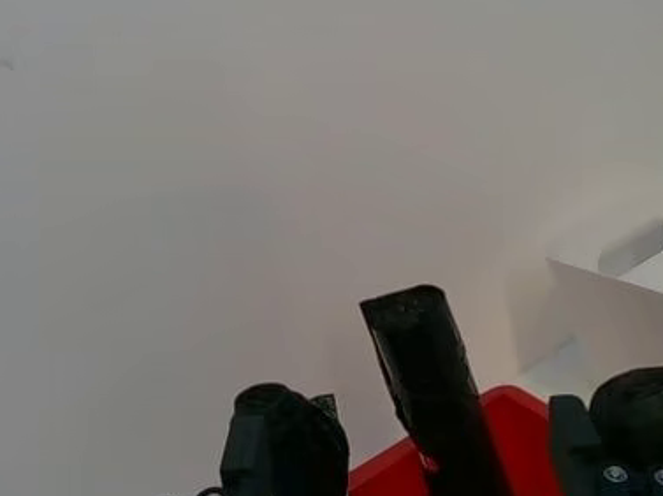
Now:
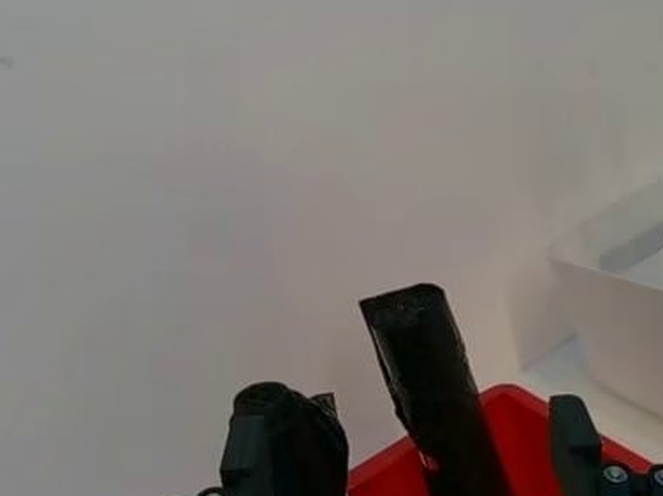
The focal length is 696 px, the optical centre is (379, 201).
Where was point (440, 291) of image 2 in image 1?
[440, 292]
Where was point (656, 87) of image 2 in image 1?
[655, 89]
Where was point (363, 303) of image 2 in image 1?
[363, 304]
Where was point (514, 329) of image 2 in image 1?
[513, 331]
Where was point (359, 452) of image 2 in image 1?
[360, 453]
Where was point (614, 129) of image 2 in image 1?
[613, 131]
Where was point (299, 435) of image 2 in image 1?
[300, 436]
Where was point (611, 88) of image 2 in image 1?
[610, 91]
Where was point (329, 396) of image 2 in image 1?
[330, 397]
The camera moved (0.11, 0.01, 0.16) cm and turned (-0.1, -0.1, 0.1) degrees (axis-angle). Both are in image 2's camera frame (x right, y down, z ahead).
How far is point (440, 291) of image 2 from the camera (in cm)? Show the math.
In image 1: (440, 292)
Lens distortion: small
Corrected for the turn = (440, 292) rotated by (0.1, 0.1, -0.1) degrees = (441, 291)
Shift in x = 441 − 440 = 1 px, too small to triangulate
Depth ≈ 37.8 cm
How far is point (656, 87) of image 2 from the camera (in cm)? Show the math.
In image 1: (655, 89)
Lens distortion: small
Corrected for the turn = (655, 89) rotated by (0.1, 0.1, -0.1) degrees = (656, 87)
Shift in x = 656 − 656 = 0 px, too small to triangulate
Depth ≈ 59.8 cm
